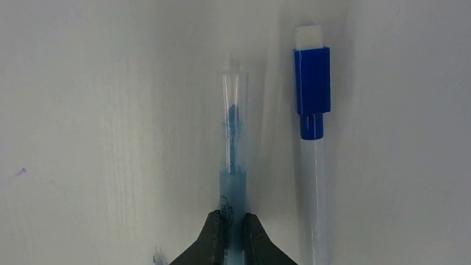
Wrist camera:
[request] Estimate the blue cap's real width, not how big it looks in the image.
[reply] 12mm
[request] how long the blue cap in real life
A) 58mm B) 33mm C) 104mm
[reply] B) 33mm
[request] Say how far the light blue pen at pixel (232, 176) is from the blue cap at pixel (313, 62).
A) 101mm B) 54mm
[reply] B) 54mm
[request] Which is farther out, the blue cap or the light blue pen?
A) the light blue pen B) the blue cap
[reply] A) the light blue pen
